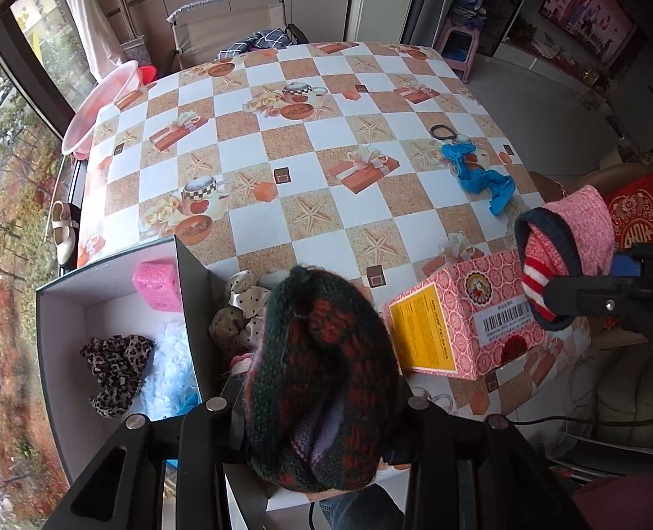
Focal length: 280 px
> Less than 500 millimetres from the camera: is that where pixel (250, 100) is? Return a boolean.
True
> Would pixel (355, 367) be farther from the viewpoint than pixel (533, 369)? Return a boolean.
False
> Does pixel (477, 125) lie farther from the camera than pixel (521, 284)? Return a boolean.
True
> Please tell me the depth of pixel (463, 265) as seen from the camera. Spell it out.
One hundred sixty-five millimetres.
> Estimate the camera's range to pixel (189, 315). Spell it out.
One hundred ninety-nine millimetres.
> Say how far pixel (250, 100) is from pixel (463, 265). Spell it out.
Four hundred fourteen millimetres.
